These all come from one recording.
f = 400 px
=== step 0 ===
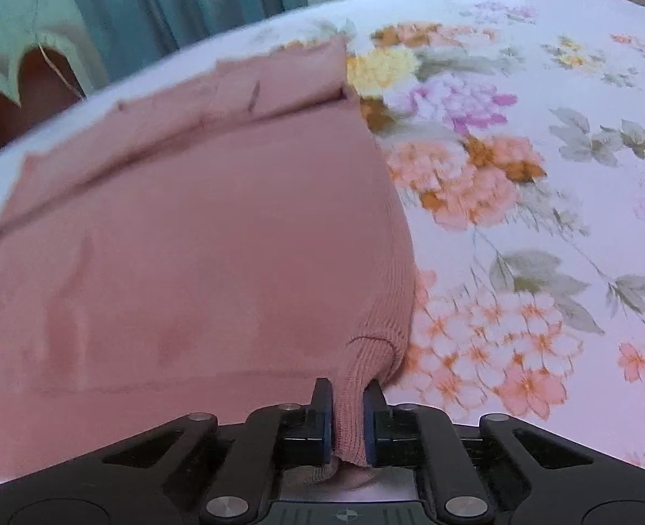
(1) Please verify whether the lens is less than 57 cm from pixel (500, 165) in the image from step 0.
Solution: yes
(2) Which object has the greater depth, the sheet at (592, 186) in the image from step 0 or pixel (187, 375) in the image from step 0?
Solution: the sheet at (592, 186) in the image from step 0
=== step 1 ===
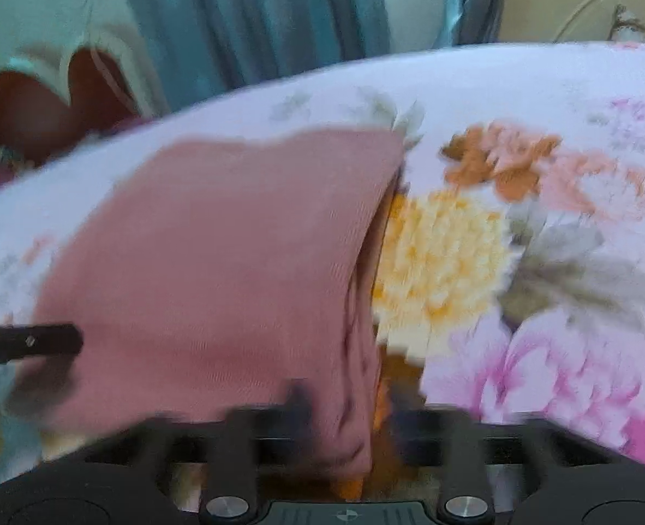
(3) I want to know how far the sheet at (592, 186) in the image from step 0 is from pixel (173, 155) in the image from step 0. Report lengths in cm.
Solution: 35.9 cm
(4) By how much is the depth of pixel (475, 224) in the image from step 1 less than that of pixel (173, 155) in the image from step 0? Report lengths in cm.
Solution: 13.0 cm
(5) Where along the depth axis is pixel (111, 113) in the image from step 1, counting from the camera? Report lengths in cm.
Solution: 143.1 cm
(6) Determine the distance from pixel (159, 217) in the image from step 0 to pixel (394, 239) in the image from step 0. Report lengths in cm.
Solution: 18.4 cm
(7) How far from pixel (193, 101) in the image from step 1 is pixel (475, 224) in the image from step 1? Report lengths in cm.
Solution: 135.9 cm
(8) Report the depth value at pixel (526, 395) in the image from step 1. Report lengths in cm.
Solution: 15.5 cm
